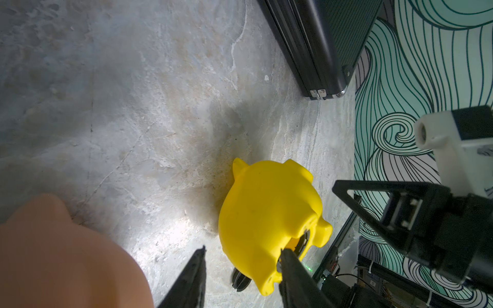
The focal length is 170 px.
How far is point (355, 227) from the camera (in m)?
0.610
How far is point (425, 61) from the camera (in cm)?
38.0
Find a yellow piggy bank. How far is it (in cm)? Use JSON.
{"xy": [271, 218], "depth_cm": 14.6}
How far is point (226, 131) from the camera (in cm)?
20.5
